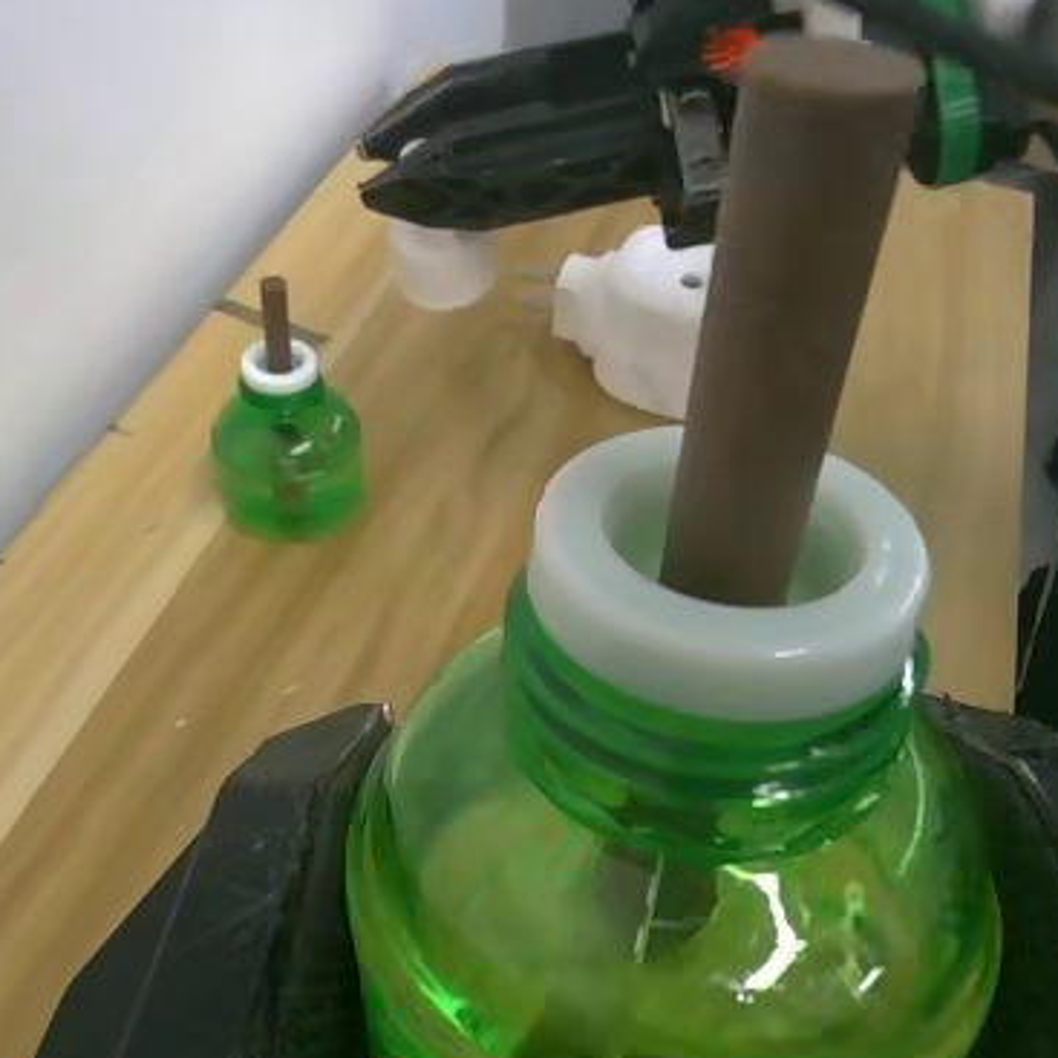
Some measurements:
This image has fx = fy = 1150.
Input: How far do you reckon the mosquito repellent heater is from the small white cap in centimeters?
Output: 9.6
Input: Tell me the width of the small white cap in the real world. I need it in centimeters.
Output: 2.8
Input: For this image, determine the depth of the small white cap. I need it in centimeters.
Output: 29.8
Input: which one closer to camera, the green bottle or the mosquito repellent heater?
Output: green bottle
